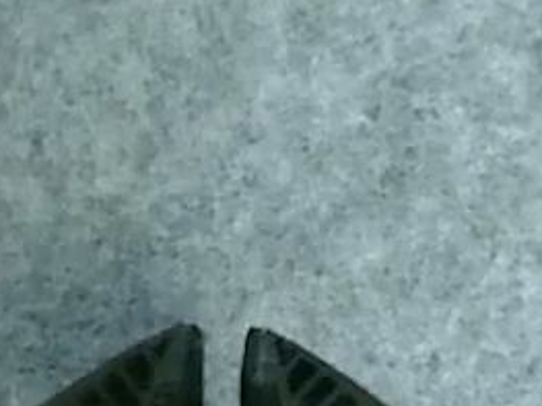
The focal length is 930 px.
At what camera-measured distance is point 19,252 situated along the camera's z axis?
0.447ft

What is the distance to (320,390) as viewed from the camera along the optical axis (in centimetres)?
11.2

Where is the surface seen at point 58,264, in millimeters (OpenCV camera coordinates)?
(-31, 9, 136)

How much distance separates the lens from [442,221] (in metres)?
0.139

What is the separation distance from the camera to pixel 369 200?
5.45 inches

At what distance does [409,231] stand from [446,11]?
0.111ft

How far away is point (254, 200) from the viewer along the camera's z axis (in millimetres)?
138

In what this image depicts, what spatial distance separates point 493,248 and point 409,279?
13 millimetres

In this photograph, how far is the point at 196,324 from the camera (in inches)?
5.37

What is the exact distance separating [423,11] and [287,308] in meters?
0.049

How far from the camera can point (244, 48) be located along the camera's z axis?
138 mm

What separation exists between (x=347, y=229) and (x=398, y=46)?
0.029m

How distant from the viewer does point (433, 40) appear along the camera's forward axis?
14.0cm

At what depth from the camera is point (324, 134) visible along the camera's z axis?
139 millimetres

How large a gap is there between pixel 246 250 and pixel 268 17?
35mm

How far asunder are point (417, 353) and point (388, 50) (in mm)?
45

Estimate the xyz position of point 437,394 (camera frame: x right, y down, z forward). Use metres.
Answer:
(0.025, 0.028, 0.138)

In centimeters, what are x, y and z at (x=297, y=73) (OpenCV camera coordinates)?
(0.4, -1.9, 13.9)
